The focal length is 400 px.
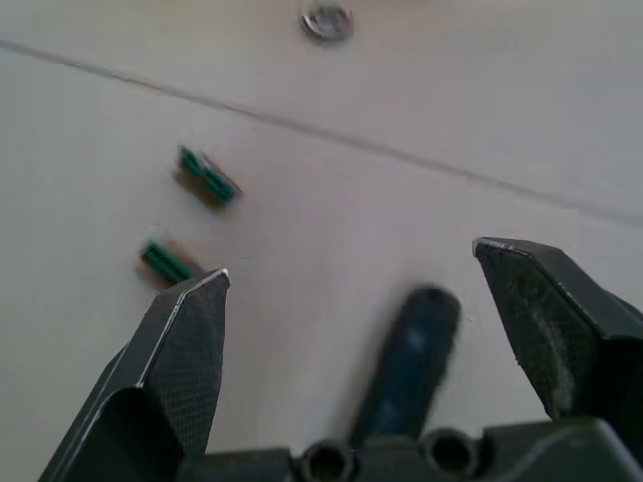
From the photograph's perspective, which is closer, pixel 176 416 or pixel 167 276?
pixel 176 416

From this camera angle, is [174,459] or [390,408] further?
[390,408]

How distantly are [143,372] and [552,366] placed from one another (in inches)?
2.77

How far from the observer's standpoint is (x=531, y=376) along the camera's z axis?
7.8 cm

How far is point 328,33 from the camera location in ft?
1.203

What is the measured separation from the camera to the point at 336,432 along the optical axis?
0.215 m

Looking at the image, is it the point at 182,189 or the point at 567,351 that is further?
the point at 182,189

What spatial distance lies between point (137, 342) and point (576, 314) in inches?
2.88

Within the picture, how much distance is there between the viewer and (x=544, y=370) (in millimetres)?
73

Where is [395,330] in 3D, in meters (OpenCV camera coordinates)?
(0.044, 0.054, 0.229)

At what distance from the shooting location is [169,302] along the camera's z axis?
7.6 centimetres

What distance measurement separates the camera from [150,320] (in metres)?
0.072

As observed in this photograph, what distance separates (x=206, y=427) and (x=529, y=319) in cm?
6.8

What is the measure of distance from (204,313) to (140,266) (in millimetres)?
185

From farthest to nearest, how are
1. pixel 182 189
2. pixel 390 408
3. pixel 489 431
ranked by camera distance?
pixel 182 189 > pixel 390 408 > pixel 489 431

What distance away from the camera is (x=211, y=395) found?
3.23 inches

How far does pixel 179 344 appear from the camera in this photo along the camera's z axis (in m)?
0.071

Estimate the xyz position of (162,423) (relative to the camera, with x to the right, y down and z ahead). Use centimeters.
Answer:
(-2.6, 3.0, 6.4)

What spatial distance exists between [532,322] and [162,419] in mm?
70

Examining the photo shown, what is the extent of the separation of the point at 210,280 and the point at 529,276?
0.228 ft

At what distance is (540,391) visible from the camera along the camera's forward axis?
7.4cm

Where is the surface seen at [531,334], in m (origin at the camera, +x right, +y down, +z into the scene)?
(0.042, 0.019, 0.076)

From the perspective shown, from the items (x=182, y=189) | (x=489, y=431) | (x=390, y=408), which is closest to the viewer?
(x=489, y=431)
